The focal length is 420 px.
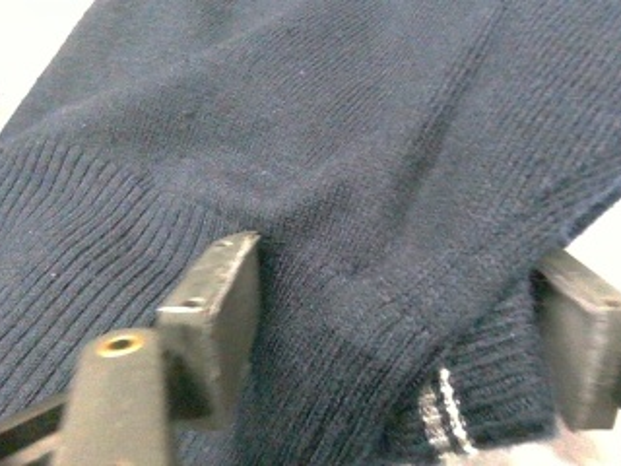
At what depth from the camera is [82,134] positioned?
5.48 inches

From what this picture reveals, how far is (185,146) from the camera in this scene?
0.14 m

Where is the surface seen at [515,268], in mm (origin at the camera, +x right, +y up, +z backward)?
(38, -7, -75)

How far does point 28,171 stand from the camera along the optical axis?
13.5 centimetres

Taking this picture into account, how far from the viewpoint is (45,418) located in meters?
0.07

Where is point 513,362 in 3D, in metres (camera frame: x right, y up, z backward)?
(0.035, -0.022, -0.071)

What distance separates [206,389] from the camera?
0.225ft

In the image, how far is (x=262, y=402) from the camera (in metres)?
0.09

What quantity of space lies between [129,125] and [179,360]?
0.319 ft

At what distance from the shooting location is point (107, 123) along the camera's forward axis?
0.14 metres

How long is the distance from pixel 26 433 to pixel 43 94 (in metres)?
0.17

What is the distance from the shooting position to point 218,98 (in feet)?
0.45

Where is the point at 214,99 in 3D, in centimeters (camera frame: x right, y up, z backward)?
(-3.0, 4.2, -13.7)

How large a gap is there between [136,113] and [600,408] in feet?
0.47

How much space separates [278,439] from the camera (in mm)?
82
